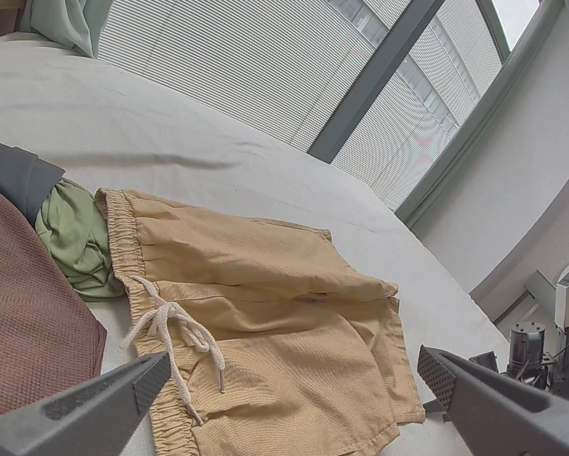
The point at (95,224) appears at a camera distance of 0.230 m.
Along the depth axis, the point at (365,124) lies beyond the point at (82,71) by 0.906 m.
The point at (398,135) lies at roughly 1.621 m from the camera.
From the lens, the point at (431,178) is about 1.878 m away.
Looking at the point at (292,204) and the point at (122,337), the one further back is the point at (292,204).
